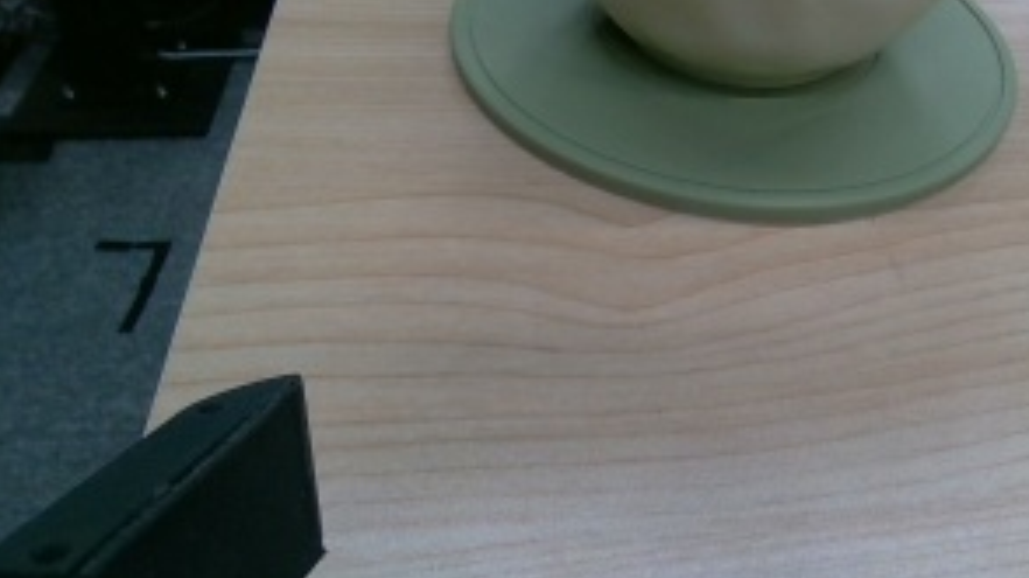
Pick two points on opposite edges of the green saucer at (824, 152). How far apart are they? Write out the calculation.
True size ≈ 14.4 cm
Edge pixels: (455, 51), (1006, 128)
Size in the image = √((1006 − 455)² + (128 − 51)²) = 556 px
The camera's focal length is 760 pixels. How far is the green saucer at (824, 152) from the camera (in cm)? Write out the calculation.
Depth = focal length × true size / size in the image = 760 × 14.4 / 556 = 19.7 cm
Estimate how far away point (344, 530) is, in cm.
12.3
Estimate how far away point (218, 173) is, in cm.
109.2
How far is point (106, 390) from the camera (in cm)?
86.4
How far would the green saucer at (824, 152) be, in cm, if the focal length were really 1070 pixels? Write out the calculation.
Depth = focal length × true size / size in the image = 1070 × 14.4 / 556 = 27.7 cm
